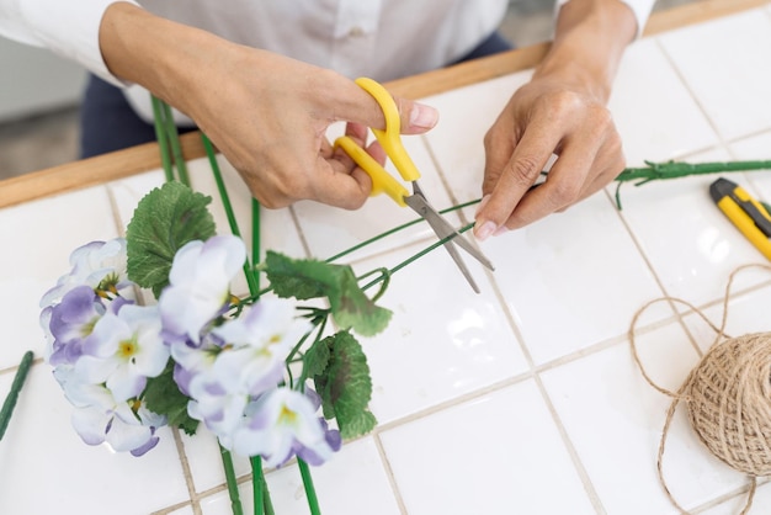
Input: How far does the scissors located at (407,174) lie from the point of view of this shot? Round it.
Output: Approx. 71 cm
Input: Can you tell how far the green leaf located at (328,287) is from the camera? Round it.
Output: Approx. 57 cm
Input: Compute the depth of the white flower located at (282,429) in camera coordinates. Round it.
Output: Approx. 56 cm
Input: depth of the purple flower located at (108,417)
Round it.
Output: Approx. 62 cm
